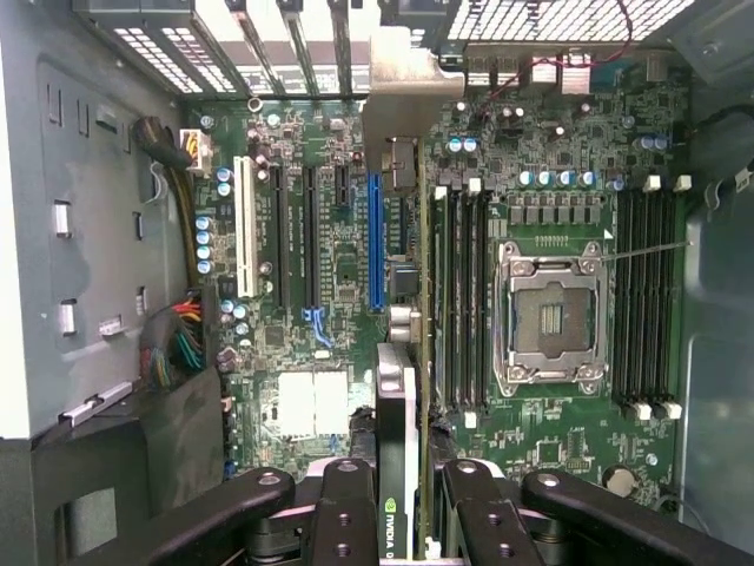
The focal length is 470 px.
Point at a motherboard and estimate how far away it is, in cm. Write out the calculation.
Location: (556, 189)
Edge pixels: (219, 294), (678, 283)
Size in the image = sqrt((678 - 219)^2 + (294 - 283)^2) = 459 px
Real size ≈ 30.3 cm
Depth = focal length * real size / size in the image = 470 * 30.3 / 459 = 31.0 cm
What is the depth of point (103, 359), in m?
0.20
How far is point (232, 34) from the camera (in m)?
0.21
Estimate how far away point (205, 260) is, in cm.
29.1
